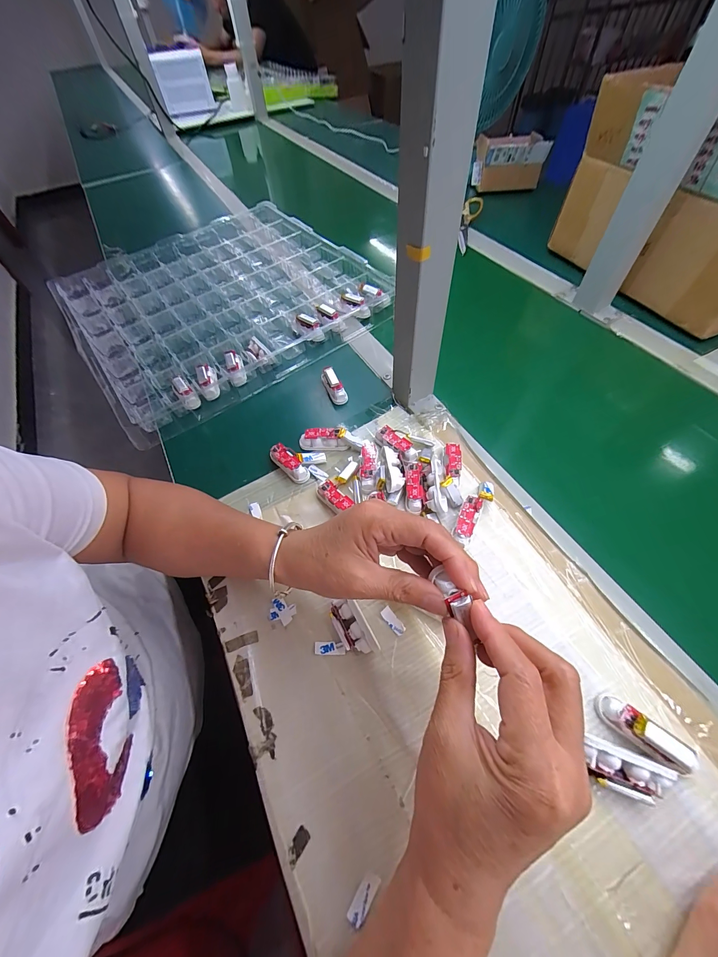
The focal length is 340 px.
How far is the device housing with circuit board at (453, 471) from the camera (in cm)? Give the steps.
Edge pixels: (450, 442), (452, 508)
Real size ≈ 7.2 cm
Apparent size = √((452 - 450)² + (508 - 442)²) = 66 px
Distance from the camera = focal length × real size / apparent size = 340 × 7.2 / 66 = 37.1 cm
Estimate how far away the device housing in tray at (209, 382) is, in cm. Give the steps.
Edge pixels: (203, 364), (212, 401)
Real size ≈ 5.4 cm
Apparent size = √((212 - 203)² + (401 - 364)²) = 38 px
Distance from the camera = focal length × real size / apparent size = 340 × 5.4 / 38 = 48.3 cm
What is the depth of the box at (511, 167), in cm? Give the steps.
Edge pixels: (475, 151), (549, 151)
Real size ≈ 16.6 cm
Apparent size = 549 - 475 = 74 px
Distance from the camera = focal length × real size / apparent size = 340 × 16.6 / 74 = 76.3 cm
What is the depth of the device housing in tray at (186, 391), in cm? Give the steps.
Edge pixels: (176, 376), (196, 410)
Real size ≈ 5.2 cm
Apparent size = √((196 - 176)² + (410 - 376)²) = 39 px
Distance from the camera = focal length × real size / apparent size = 340 × 5.2 / 39 = 45.3 cm
